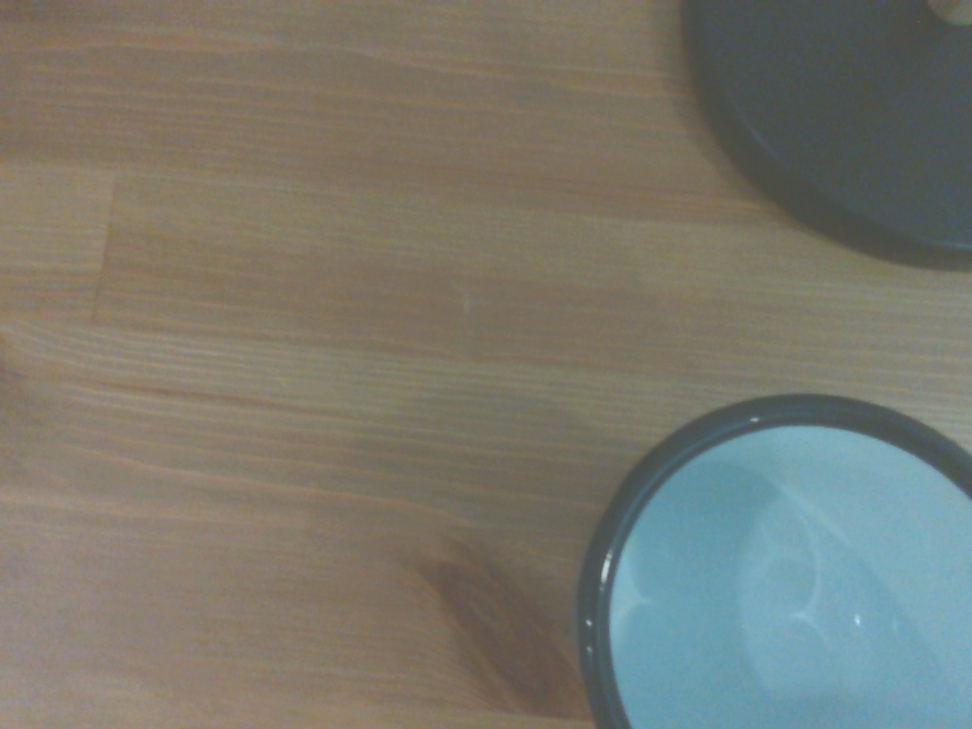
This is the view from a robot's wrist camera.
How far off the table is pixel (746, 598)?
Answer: 23 mm
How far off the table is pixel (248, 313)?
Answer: 0 mm
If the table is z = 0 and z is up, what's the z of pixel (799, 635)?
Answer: 21 mm
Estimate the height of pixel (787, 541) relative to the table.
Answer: 25 mm
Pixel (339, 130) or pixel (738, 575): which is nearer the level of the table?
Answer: Pixel (339, 130)
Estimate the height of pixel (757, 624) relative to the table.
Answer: 22 mm
